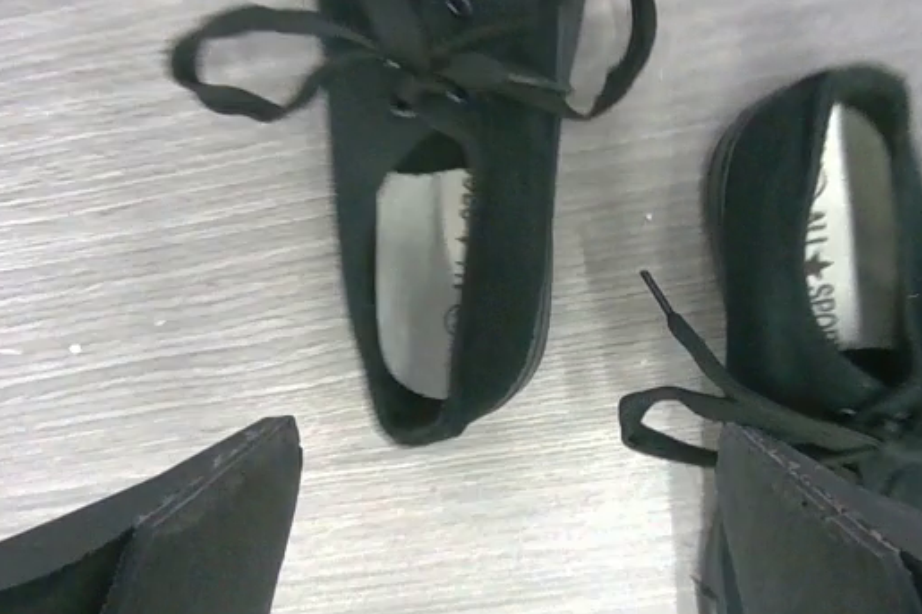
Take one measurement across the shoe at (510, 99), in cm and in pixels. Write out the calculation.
Actual span ~ 12.4 cm
Opposite edges: (337, 202), (654, 14)
Span in the image = sqrt((654 - 337)**2 + (202 - 14)**2) = 369 px
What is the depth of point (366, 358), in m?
0.262
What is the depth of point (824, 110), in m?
0.215
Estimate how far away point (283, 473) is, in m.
0.140
